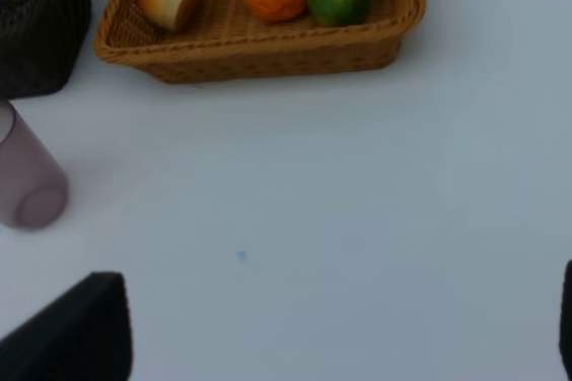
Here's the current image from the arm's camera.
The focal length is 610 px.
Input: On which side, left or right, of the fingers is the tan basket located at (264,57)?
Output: left
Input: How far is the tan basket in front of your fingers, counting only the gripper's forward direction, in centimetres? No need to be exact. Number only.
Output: 44
